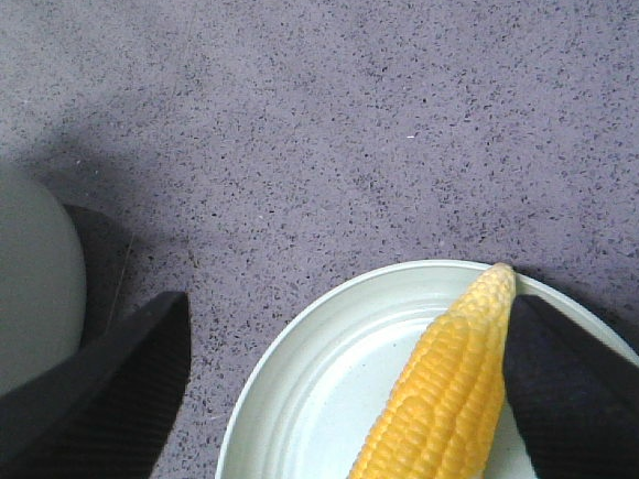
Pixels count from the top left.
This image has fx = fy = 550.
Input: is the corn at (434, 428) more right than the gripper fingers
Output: Yes.
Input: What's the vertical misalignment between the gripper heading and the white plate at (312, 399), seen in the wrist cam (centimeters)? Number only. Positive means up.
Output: -11.7
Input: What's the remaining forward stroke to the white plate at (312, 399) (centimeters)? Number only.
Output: 11.4
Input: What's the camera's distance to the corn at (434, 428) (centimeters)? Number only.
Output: 20.6
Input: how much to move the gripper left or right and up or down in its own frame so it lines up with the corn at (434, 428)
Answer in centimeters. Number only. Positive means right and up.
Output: [3.1, -8.3]
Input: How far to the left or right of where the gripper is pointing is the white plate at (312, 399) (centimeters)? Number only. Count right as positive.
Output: -1.8
